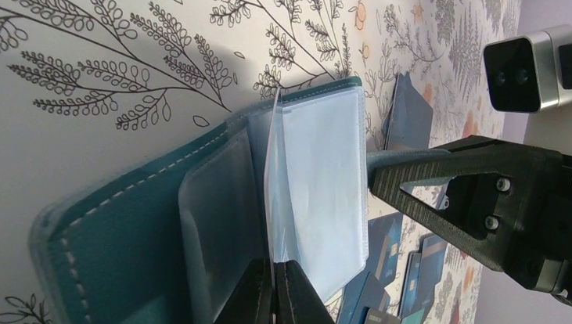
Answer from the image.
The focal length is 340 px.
What depth does the camera see the spot at pixel (477, 57) at? (in m) Number only.

0.408

Depth of the spot at pixel (429, 312) from the viewer? (in m) Number only.

0.362

Does the spot at pixel (215, 76) fall at a range of less than 0.3 m from the camera?

Yes

